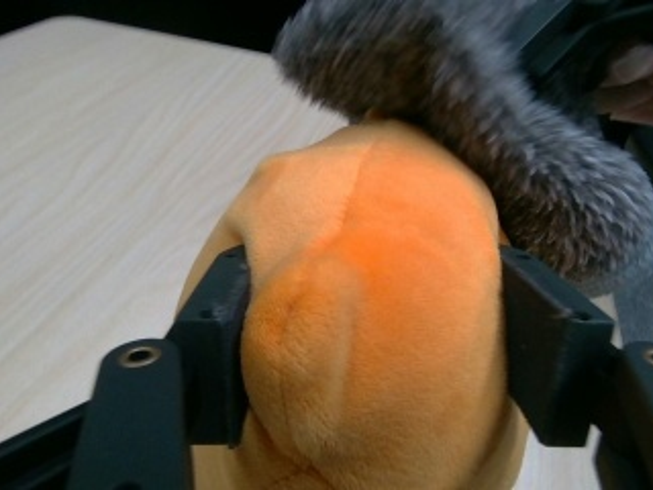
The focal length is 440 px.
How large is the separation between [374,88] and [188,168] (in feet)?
0.772

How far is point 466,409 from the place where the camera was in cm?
7.6

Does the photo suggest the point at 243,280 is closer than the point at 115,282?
Yes

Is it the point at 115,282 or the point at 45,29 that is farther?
the point at 45,29

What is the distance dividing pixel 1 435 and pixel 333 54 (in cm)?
19.8

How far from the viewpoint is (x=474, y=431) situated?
7.8cm

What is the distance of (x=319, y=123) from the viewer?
0.386 meters

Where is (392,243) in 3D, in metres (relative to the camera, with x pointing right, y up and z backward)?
(0.012, 0.000, -0.079)

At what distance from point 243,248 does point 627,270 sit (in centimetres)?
9.8

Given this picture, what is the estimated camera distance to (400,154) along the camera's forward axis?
3.57 inches

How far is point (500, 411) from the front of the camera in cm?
8.4

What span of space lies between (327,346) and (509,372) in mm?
38

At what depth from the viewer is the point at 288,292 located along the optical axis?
0.076 m

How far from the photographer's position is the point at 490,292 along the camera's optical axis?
0.083 meters

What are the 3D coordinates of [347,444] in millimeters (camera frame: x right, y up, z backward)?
(3, -32, -72)

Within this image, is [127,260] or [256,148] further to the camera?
[256,148]

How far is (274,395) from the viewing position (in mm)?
73
